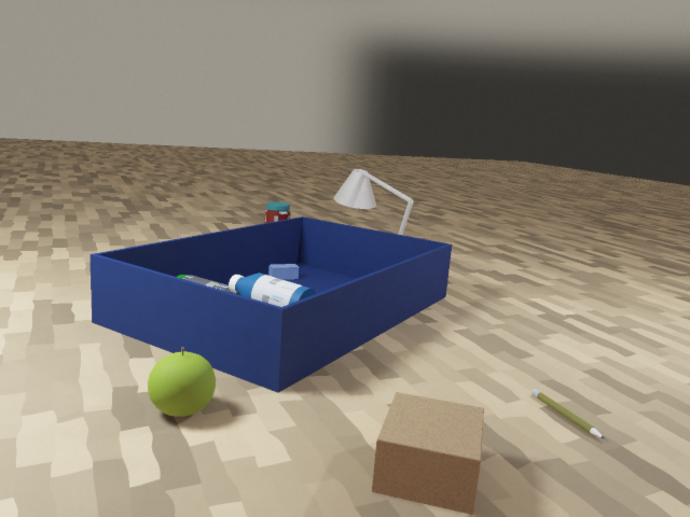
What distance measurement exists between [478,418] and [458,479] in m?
0.089

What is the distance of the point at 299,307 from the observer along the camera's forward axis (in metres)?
0.808

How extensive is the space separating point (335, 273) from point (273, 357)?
63.7 centimetres

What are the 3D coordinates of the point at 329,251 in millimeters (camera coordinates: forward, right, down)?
(1439, -38, -17)

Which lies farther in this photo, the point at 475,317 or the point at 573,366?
the point at 475,317

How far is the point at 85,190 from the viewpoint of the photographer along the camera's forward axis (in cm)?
239.5

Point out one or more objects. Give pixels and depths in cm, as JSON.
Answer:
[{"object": "pen", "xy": [566, 413], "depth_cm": 79.2}, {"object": "box", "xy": [429, 452], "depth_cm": 58.0}]

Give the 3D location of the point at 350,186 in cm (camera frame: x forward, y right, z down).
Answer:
(163.9, 1.6, -19.9)

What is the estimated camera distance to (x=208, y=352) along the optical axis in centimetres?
86.2

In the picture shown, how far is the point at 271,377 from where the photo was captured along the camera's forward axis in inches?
31.70

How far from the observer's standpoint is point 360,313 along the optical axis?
38.12 inches

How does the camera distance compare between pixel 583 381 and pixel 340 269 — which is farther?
pixel 340 269

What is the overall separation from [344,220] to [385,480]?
1.605 meters

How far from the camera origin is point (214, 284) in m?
1.029

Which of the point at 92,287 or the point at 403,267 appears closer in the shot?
the point at 92,287

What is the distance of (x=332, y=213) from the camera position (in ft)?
7.485

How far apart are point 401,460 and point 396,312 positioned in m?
0.512

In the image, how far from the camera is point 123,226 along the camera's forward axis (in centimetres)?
176.7
